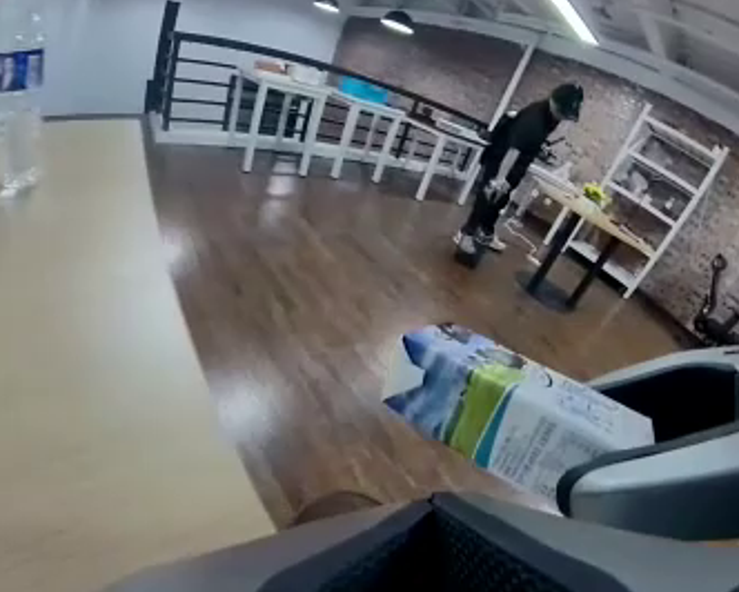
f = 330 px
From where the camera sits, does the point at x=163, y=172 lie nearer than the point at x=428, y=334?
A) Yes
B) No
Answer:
B)
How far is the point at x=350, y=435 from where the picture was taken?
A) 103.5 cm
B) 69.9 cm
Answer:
A)
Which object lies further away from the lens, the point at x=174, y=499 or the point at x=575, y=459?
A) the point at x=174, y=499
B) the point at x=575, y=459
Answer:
A)
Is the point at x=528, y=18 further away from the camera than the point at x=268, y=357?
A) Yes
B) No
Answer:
A)
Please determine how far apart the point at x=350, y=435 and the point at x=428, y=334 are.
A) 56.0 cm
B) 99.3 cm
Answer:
B)
